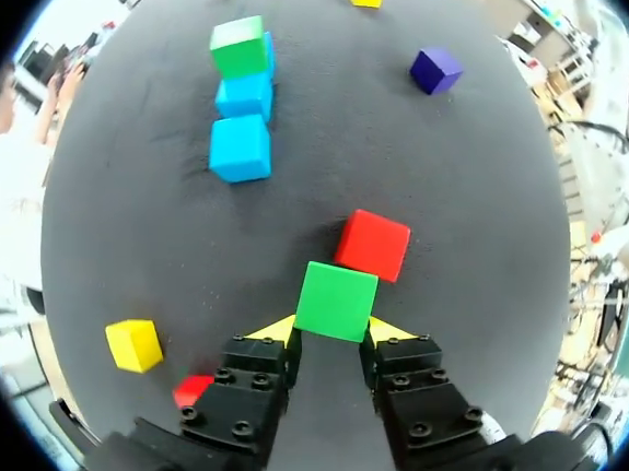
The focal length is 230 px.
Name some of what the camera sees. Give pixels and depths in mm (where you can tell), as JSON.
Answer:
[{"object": "green cube", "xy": [338, 302], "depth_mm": 91}, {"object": "yellow cube", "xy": [135, 344]}]

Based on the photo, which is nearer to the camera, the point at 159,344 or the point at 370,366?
the point at 370,366

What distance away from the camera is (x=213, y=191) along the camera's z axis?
142 mm

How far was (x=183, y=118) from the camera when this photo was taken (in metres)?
0.146

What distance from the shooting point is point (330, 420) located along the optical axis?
0.130 m

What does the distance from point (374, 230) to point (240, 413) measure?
0.099 m

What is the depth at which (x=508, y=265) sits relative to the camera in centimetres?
14.2

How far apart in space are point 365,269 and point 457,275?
0.273ft

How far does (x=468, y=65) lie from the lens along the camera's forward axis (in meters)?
0.159

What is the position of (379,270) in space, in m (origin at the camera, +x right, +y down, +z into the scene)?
(0.032, 0.018, 0.111)

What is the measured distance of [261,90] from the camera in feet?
0.384

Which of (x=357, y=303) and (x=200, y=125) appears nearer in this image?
(x=357, y=303)

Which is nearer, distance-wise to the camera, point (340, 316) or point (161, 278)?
point (340, 316)

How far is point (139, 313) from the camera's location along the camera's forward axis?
0.133m

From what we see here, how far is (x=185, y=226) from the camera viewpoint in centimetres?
13.9

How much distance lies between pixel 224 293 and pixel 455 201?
0.172 meters

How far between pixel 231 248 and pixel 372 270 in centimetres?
8.7

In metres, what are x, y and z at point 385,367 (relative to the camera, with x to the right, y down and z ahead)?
(0.023, 0.045, 0.066)
